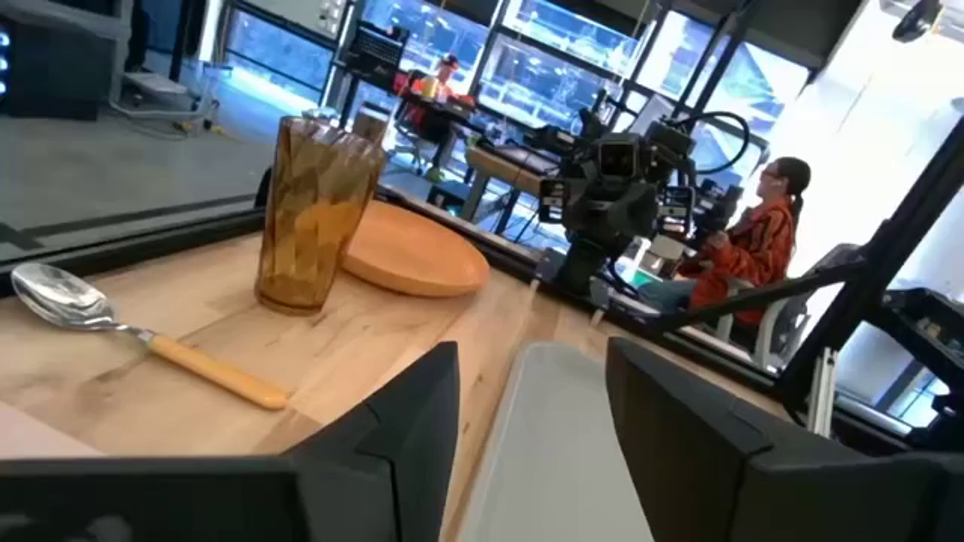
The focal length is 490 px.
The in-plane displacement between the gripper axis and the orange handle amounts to 18.2 centimeters left and 12.1 centimeters down.
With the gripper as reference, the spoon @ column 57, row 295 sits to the left.
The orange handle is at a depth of 32.6 centimeters.
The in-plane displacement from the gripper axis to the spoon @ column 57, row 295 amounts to 28.9 centimeters left and 6.3 centimeters down.
